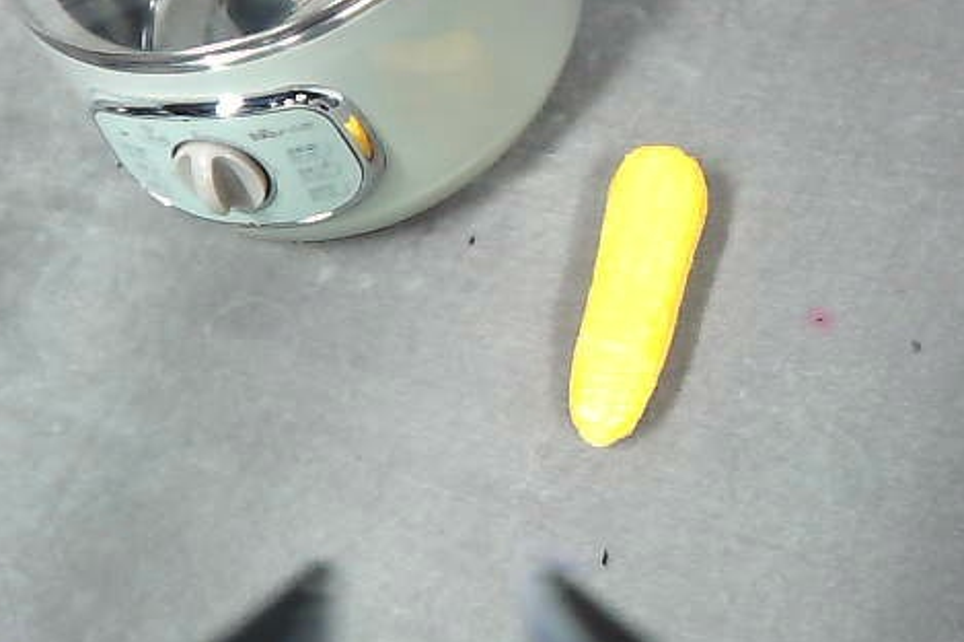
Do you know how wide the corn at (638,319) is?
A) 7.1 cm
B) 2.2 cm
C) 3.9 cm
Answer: C)
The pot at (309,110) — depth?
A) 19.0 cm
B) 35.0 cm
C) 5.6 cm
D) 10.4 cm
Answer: B)
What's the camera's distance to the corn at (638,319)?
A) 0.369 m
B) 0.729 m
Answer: A)
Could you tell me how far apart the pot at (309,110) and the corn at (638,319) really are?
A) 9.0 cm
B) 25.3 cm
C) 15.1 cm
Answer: C)
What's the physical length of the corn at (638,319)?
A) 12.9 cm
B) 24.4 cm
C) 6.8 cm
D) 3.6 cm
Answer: A)
